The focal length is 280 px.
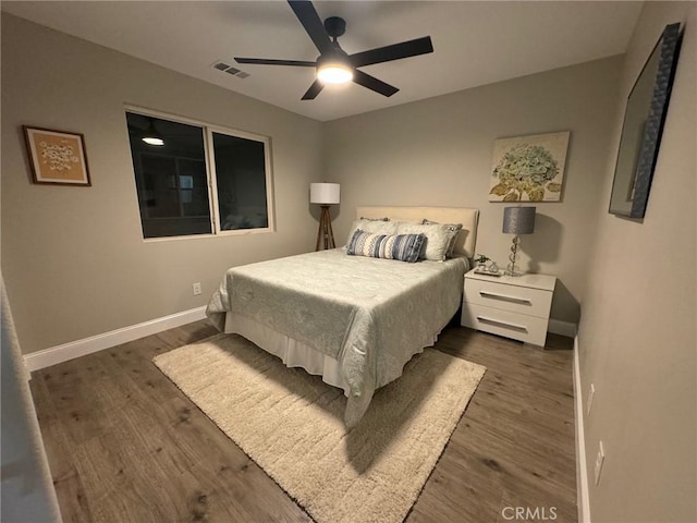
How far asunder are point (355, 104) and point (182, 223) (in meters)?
2.45

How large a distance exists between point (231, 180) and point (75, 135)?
1.38 meters

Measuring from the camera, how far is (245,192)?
11.7 feet

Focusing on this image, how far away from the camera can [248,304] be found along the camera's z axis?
2.27 meters

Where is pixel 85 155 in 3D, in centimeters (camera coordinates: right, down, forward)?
(-208, -84, 223)

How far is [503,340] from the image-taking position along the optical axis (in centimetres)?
265

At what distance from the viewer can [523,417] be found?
171 centimetres

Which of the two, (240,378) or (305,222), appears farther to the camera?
(305,222)

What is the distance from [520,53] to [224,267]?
3.51 meters

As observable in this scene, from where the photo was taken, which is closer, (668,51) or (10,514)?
(10,514)

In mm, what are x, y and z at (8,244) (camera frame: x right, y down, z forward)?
(-2372, -118, 1970)

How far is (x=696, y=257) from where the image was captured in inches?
24.6

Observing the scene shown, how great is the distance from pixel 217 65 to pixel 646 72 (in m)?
2.97

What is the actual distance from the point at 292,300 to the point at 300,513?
1118 mm

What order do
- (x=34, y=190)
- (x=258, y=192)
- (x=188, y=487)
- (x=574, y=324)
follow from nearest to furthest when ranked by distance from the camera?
(x=188, y=487)
(x=34, y=190)
(x=574, y=324)
(x=258, y=192)

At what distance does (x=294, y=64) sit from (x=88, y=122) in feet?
5.64

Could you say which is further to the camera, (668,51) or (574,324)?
(574,324)

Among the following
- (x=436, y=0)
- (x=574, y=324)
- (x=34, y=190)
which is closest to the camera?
(x=436, y=0)

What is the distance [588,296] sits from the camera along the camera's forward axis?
87.4 inches

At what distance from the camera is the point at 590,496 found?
111 cm

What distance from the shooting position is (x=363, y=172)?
3.96 m

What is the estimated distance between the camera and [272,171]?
3.66 metres

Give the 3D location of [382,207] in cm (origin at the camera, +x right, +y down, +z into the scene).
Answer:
(46, -72, 376)
